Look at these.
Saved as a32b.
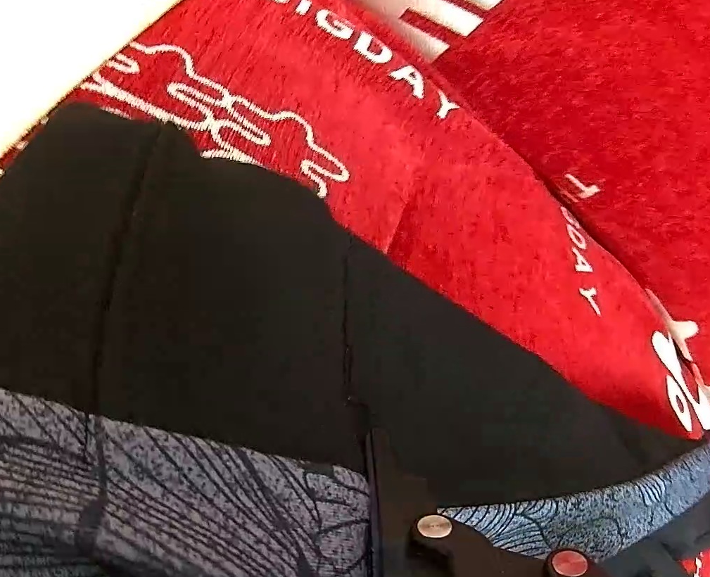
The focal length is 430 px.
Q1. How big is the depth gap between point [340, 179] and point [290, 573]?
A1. 0.184 m

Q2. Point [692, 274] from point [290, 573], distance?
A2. 0.526 m

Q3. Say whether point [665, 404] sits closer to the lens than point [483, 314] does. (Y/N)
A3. N

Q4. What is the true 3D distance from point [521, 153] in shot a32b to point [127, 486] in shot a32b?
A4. 0.434 m

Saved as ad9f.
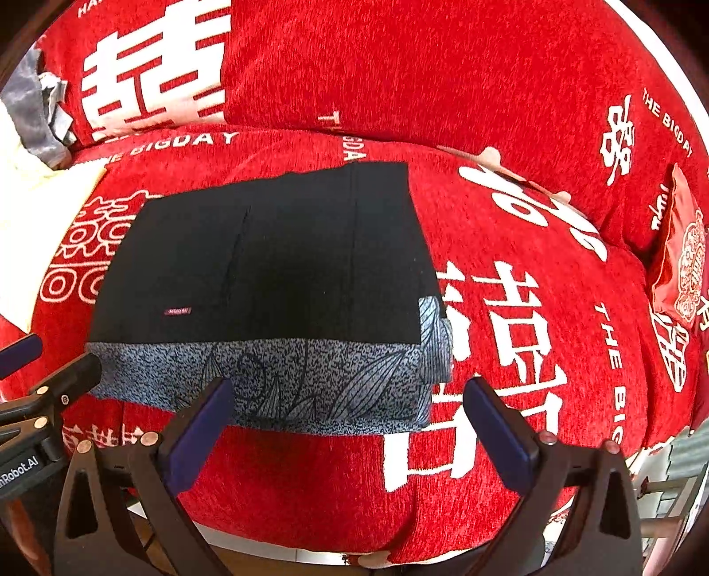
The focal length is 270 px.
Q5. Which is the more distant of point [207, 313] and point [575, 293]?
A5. point [575, 293]

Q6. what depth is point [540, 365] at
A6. 0.216 m

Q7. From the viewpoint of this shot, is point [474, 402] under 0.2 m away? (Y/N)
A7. Y

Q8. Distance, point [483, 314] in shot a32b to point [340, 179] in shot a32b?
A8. 0.120 m

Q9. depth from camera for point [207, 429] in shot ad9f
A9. 0.083 m

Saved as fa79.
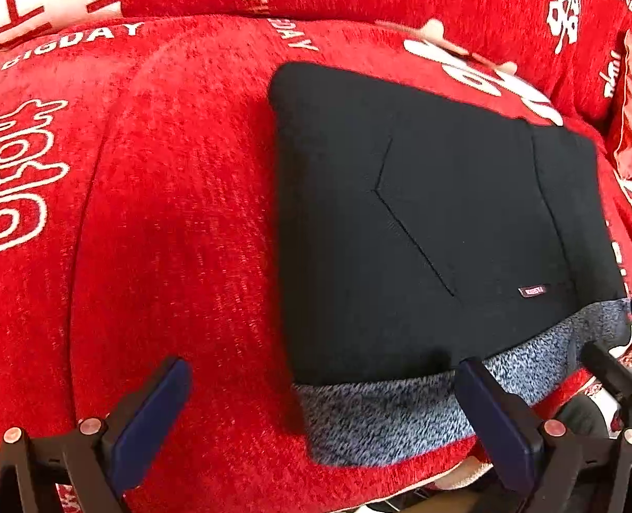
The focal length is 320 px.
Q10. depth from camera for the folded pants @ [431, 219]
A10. 0.137 m

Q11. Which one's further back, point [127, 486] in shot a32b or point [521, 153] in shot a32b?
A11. point [521, 153] in shot a32b

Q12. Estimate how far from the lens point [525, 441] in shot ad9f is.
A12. 0.064 m

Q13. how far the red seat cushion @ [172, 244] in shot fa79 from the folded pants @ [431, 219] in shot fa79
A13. 0.139 m

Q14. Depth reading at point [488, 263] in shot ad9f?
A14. 0.269 m

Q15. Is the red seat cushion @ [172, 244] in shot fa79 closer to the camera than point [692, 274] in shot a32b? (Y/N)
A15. Y

